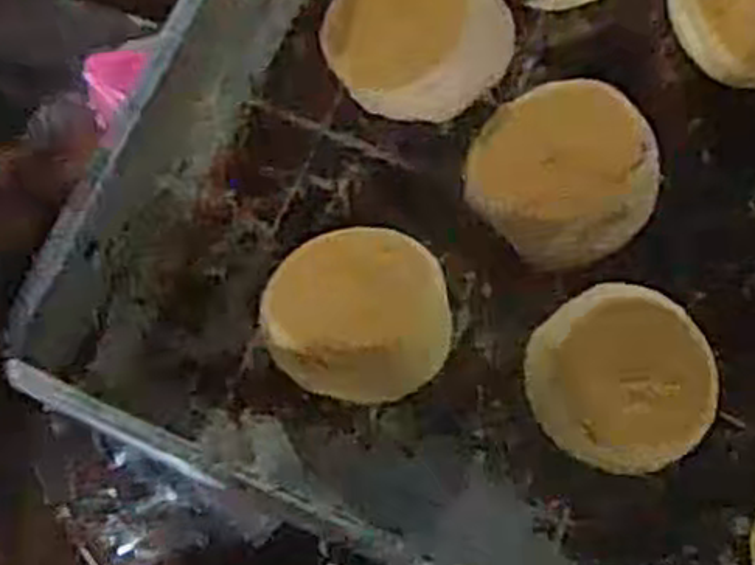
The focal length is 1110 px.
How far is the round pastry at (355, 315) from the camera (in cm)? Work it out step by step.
Edge pixels: (258, 317), (453, 319)
Real size ≈ 7.9 cm
Apparent size = √((453 − 258)² + (319 − 317)²) = 195 px
Depth = focal length × real size / apparent size = 1110 × 7.9 / 195 = 45.0 cm
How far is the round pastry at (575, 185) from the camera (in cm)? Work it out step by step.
Edge pixels: (463, 173), (661, 174)
Real size ≈ 8.4 cm
Apparent size = √((661 − 463)² + (174 − 173)²) = 198 px
Depth = focal length × real size / apparent size = 1110 × 8.4 / 198 = 47.1 cm
